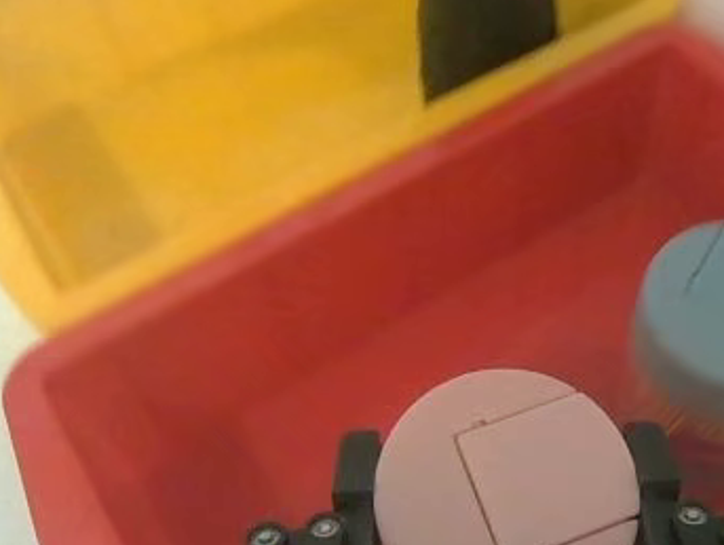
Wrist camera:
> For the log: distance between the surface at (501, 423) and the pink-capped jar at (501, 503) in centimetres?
1.6
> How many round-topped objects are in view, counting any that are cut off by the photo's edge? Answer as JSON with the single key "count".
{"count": 2}
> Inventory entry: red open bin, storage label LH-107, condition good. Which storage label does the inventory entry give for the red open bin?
LH-107
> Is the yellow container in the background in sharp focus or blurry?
The yellow container looks blurry.
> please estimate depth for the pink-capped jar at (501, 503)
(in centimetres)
15.3
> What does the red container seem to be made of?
Smooth plastic
